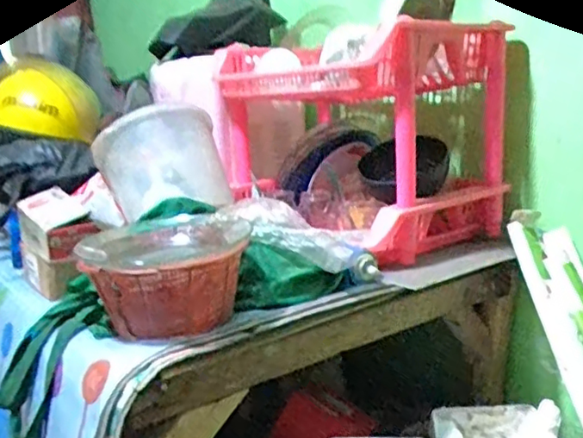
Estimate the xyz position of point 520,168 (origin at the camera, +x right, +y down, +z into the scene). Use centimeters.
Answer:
(37.9, -8.3, 101.1)

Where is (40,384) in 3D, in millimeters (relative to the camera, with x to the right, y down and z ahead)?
(-304, 200, 742)

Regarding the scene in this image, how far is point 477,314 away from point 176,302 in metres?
0.543

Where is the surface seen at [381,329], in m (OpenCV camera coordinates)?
(0.128, 0.158, 0.871)

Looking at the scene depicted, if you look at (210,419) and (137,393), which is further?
(210,419)

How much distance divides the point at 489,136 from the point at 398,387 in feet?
1.527

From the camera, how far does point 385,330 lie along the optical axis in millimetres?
878

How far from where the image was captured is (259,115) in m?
1.176

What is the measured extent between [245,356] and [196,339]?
0.219ft

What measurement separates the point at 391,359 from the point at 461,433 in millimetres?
179

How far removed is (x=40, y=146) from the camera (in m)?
0.974

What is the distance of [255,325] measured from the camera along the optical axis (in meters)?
0.726

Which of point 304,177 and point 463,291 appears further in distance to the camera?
point 304,177

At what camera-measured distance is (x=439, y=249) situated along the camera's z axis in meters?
0.985

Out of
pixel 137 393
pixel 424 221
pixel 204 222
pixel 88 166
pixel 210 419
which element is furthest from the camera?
pixel 88 166

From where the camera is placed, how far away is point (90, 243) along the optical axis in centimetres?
76.5

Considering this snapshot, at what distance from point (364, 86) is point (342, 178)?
18.8 cm

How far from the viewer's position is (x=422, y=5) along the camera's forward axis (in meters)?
0.877

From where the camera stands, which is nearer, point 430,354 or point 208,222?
point 208,222

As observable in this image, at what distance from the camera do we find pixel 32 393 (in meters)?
0.753

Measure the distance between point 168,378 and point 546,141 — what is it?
2.332ft

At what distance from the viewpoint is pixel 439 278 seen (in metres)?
0.891

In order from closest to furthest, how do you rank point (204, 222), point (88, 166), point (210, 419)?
1. point (210, 419)
2. point (204, 222)
3. point (88, 166)
